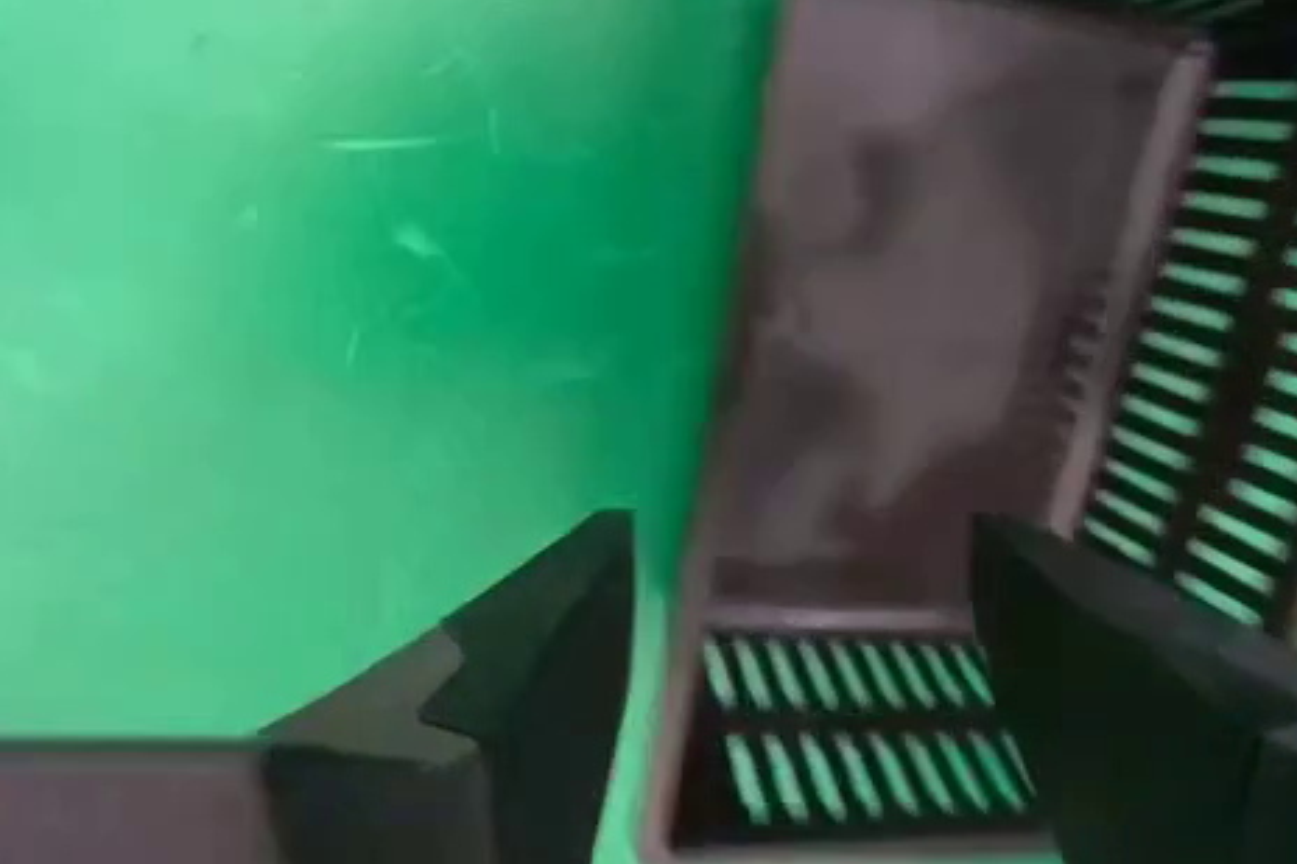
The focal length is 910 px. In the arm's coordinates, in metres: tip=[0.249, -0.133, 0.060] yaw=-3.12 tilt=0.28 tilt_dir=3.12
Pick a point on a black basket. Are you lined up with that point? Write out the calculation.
Black basket: pixel (1141, 93)
Where the gripper would land: (666, 376)
Gap right in the picture ≈ 0.094 m
Gap up in the picture ≈ 0.050 m
Picture right, in the arm's axes = (cos(yaw), sin(yaw)) = (cos(-3.12), sin(-3.12)) = (-1.000, -0.022)
Picture up, in the arm's axes = (-sin(yaw), cos(yaw)) = (0.022, -1.000)
Move = gap right × picture right + gap up × picture up = 0.094 × (-1.000, -0.022) + 0.050 × (0.022, -1.000) = (-0.093, -0.052) m
Goal = tip + move = (0.249, -0.133) + (-0.093, -0.052) = (0.156, -0.185) m
Distance to move = √((-0.093)² + (-0.052)²) = 0.107 m
Lined up (within 0.02 m)? 0.107 ≥ 0.02, so no
